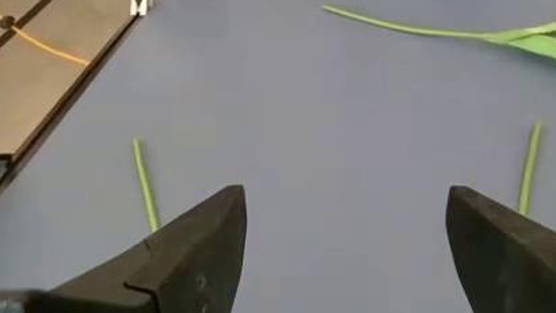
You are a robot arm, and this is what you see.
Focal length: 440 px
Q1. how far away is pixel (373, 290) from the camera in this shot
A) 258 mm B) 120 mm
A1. A

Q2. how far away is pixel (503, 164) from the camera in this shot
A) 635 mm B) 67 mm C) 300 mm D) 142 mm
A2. C

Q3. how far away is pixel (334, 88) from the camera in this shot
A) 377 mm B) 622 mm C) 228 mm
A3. A

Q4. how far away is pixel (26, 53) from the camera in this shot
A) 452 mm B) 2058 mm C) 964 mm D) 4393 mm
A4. B

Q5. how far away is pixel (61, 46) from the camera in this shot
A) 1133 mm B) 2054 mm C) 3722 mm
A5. B

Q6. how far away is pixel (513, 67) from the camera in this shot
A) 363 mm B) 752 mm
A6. A

